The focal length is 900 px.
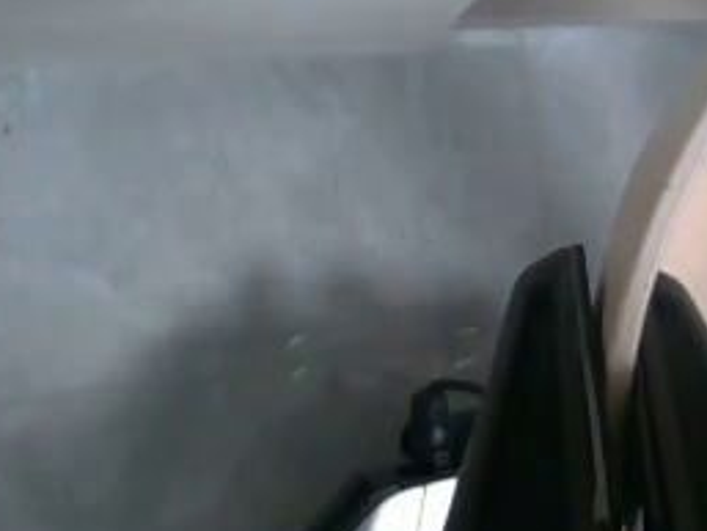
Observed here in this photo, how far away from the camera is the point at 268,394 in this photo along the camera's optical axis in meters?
0.739

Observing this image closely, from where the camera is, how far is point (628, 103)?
79.2 centimetres

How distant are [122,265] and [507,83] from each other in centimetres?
34.4

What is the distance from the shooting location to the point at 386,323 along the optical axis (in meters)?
0.757

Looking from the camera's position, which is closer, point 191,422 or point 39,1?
point 39,1

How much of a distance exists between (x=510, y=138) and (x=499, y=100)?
3.4 cm

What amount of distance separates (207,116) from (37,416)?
0.837 feet

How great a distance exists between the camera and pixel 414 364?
0.760 m

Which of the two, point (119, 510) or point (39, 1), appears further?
point (119, 510)

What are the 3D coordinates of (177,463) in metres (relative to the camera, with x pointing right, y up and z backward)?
(-0.133, -0.155, -0.728)

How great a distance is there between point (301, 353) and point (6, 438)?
0.218 metres

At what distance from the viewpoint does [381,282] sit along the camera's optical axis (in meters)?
0.755

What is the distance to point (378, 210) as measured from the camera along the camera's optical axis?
0.752 metres

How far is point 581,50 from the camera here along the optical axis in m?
0.789

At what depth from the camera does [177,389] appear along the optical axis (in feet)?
2.380

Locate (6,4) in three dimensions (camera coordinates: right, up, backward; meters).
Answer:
(-0.145, 0.111, -0.429)

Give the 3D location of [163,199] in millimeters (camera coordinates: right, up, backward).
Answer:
(-137, 48, -722)

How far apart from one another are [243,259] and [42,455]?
0.204 meters

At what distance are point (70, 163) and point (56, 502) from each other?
0.251m

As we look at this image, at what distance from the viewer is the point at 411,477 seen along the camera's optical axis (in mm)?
539
